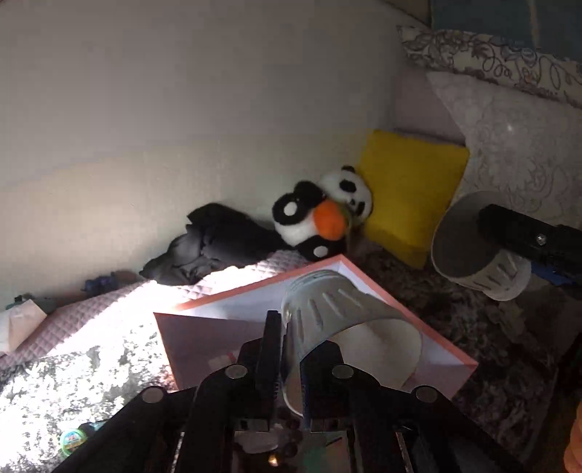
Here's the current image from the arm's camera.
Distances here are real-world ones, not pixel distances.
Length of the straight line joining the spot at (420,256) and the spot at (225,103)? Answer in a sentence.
The actual distance between the spot at (420,256) and the spot at (225,103) is close to 63.7 centimeters.

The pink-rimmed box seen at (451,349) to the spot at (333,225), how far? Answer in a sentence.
As the crow flies, the pink-rimmed box seen at (451,349) to the spot at (333,225) is 39.7 centimeters.

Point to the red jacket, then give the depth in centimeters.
I don't see any red jacket in this image.

